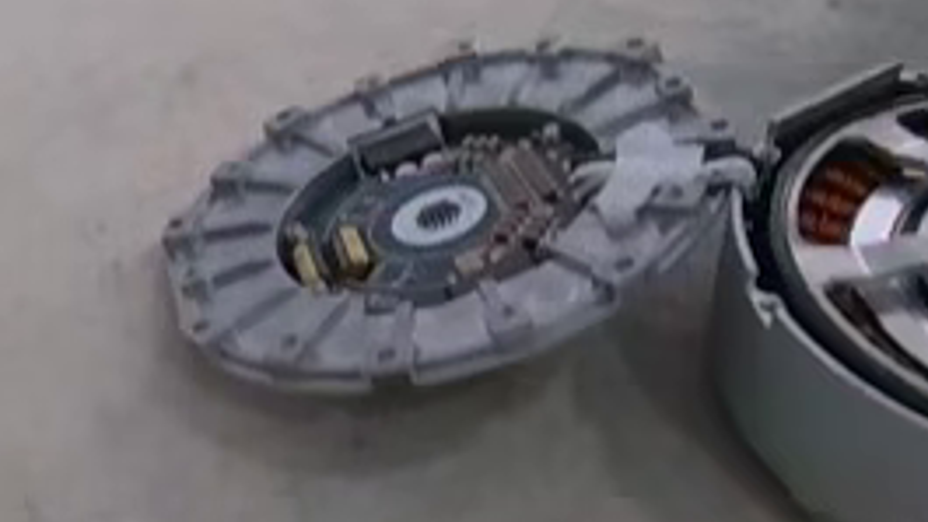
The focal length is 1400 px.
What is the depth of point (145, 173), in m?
0.270
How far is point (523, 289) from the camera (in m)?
0.196
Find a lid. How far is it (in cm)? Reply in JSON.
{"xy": [435, 225], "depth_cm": 22.1}
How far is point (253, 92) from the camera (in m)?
0.285
